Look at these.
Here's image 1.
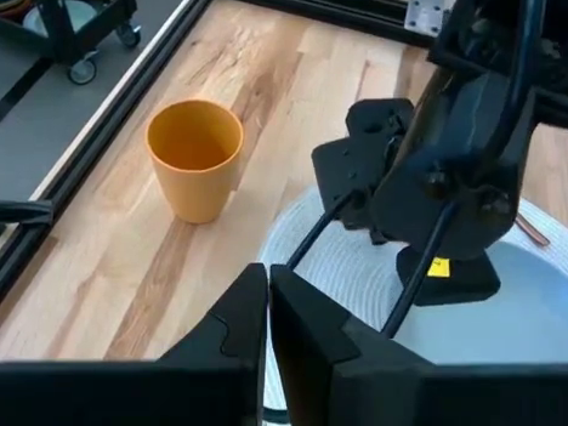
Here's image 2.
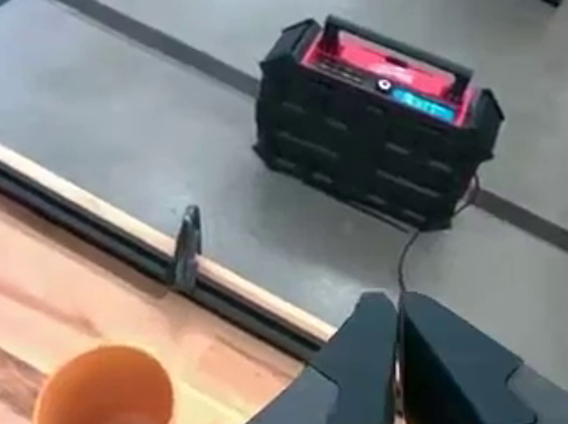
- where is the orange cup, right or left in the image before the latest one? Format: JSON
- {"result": "left"}
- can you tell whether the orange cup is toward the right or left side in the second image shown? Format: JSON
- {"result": "left"}
